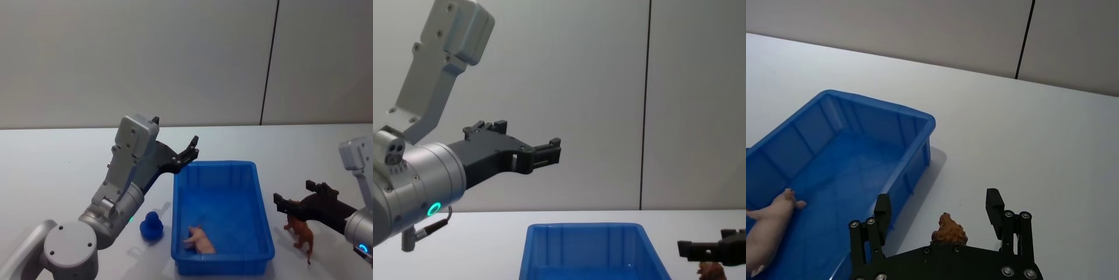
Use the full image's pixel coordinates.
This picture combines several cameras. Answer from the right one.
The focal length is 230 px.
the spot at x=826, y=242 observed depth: 248 mm
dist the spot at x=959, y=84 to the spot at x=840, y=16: 327 mm
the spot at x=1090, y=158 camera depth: 302 mm
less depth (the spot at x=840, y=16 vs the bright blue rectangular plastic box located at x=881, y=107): The bright blue rectangular plastic box located at x=881, y=107
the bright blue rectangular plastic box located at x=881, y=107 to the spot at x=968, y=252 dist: 221 mm
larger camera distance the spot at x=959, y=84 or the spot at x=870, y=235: The spot at x=959, y=84
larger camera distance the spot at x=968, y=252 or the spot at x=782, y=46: The spot at x=782, y=46
